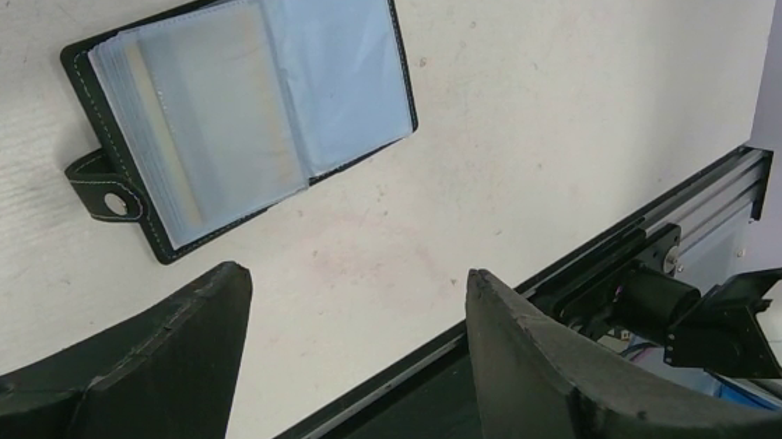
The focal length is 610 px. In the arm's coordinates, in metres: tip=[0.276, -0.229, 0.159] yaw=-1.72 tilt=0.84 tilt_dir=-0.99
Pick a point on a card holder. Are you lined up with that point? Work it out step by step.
Card holder: at (245, 91)
Going straight down, the gripper lands at: (150, 156)
Gap right in the picture ≈ 0.043 m
Gap up in the picture ≈ 0.023 m
Picture right, in the arm's axes = (cos(yaw), sin(yaw)) = (cos(-1.72), sin(-1.72)) = (-0.149, -0.989)
Picture up, in the arm's axes = (-sin(yaw), cos(yaw)) = (0.989, -0.149)
Move = gap right * picture right + gap up * picture up = 0.043 * (-0.149, -0.989) + 0.023 * (0.989, -0.149) = (0.016, -0.046) m
New position = tip + move = (0.276, -0.229) + (0.016, -0.046) = (0.292, -0.275) m
Distance to move = sqrt(0.016^2 + (-0.046)^2) = 0.049 m
Lined up (within 0.02 m)? 0.049 >= 0.02, so no
